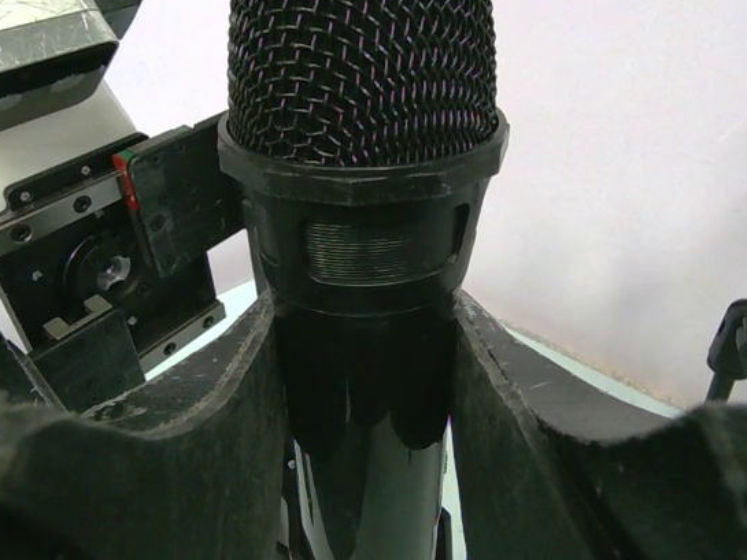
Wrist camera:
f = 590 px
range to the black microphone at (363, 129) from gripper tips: 6.8 cm
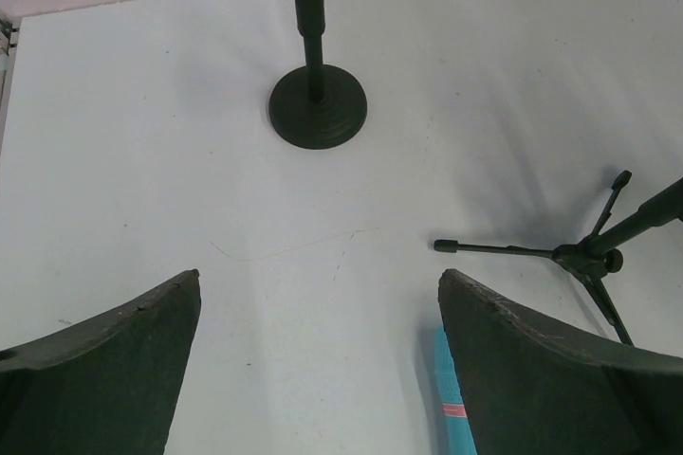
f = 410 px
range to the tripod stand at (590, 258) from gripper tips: 29.2 cm
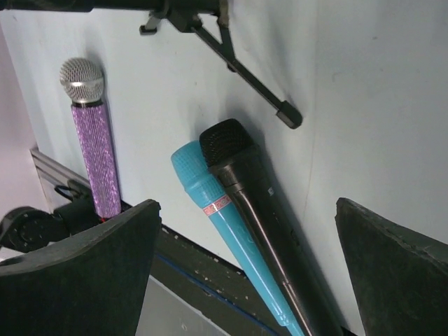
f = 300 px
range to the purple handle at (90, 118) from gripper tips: 33.8 cm
